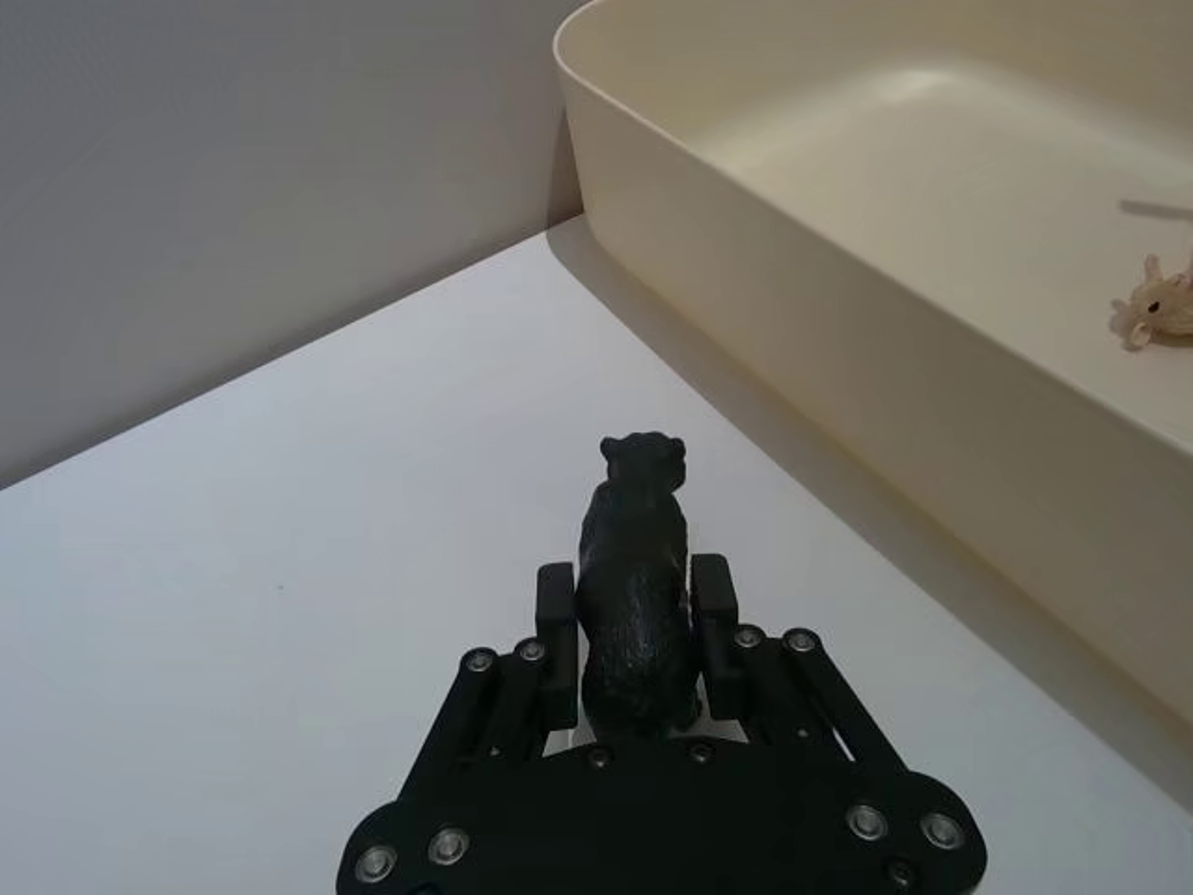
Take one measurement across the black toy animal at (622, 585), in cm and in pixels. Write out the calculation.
True size ≈ 2.4 cm
Opposite edges: (578, 588), (684, 583)
Size in pixels = sqrt((684 - 578)^2 + (588 - 583)^2) = 106 px
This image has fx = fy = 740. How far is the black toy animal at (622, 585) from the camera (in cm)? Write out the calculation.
Distance from the camera = focal length * true size / size in pixels = 740 * 2.4 / 106 = 16.8 cm
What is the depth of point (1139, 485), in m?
0.147
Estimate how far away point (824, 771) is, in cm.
11.2
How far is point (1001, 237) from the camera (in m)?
0.294
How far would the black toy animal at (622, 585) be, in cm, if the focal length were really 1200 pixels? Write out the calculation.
Distance from the camera = focal length * true size / size in pixels = 1200 * 2.4 / 106 = 27.2 cm
